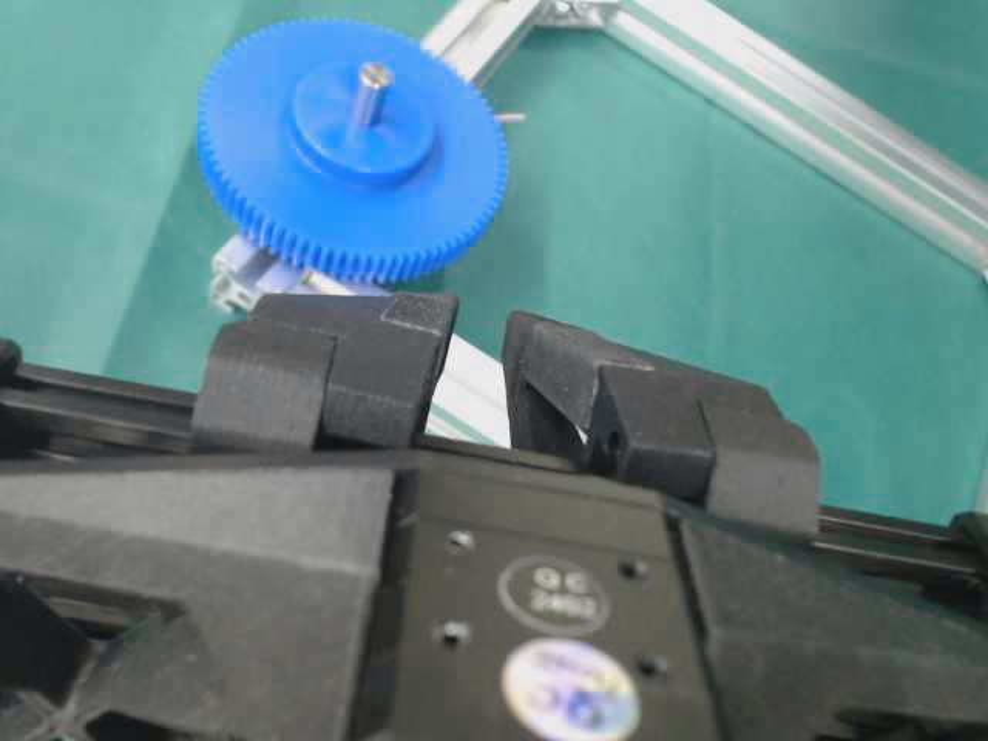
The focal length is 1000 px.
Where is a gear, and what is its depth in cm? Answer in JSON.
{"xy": [352, 152], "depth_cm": 34.9}
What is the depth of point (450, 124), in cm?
38.9
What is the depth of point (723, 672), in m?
0.087
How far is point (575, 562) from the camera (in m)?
0.090
